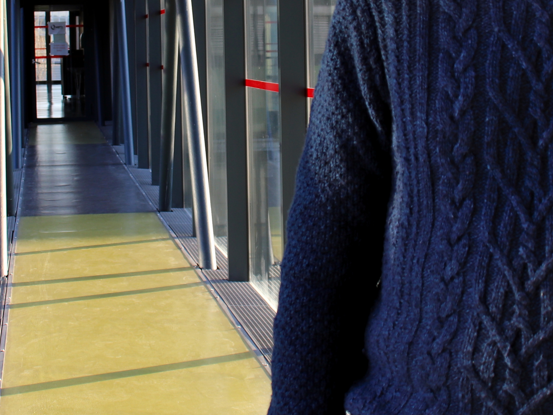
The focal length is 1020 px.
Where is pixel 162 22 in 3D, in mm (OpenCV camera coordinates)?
(-1162, -1890, 10314)

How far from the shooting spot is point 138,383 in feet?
14.6

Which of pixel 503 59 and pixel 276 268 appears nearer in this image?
pixel 503 59

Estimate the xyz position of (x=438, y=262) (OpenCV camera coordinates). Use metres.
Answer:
(0.16, 0.05, 1.02)

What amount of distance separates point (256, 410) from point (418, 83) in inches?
127

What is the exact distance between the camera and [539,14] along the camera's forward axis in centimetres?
97

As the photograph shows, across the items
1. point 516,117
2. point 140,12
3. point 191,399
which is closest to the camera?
point 516,117

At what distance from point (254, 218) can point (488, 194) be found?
18.6 feet

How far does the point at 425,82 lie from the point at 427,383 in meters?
0.30

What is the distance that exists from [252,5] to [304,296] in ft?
17.9

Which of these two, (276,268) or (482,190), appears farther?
(276,268)

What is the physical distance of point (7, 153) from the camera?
11.6m

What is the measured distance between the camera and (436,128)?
1.01 m

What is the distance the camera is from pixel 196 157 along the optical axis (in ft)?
23.0

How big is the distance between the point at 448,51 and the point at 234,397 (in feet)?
11.2

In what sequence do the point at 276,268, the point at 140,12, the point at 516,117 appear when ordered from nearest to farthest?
1. the point at 516,117
2. the point at 276,268
3. the point at 140,12

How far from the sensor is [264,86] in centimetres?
616

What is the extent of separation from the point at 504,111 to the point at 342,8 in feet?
0.79

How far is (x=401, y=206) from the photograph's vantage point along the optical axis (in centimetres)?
106

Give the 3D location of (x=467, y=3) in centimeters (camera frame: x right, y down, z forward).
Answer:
(19, -20, 100)

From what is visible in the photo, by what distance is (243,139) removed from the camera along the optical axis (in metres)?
6.43

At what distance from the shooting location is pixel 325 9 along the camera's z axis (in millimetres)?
4953

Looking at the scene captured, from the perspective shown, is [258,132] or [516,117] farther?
[258,132]
